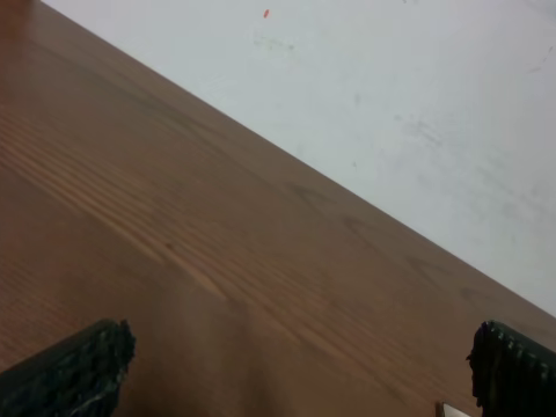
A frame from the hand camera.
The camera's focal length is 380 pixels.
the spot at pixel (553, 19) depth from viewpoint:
458 mm.
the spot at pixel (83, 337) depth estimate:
85 mm.
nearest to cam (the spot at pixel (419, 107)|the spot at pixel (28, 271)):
The spot at pixel (28, 271).
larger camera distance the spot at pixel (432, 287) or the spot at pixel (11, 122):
The spot at pixel (432, 287).
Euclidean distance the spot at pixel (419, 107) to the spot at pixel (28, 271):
499 mm.
